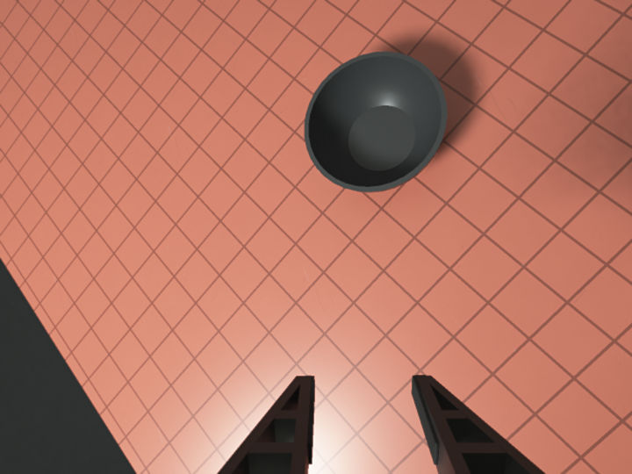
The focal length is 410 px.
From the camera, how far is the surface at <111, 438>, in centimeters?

Somewhere near 137.7 centimeters.

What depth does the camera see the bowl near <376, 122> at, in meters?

Its depth is about 0.277 meters.

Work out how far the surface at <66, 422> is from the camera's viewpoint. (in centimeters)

I'd estimate 145.0 centimeters.

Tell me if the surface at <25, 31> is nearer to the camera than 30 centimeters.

No.

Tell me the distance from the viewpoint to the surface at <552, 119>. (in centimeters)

The camera is 24.4 centimeters from the surface at <552, 119>.

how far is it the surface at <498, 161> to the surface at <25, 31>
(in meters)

I'd say 0.465 meters.

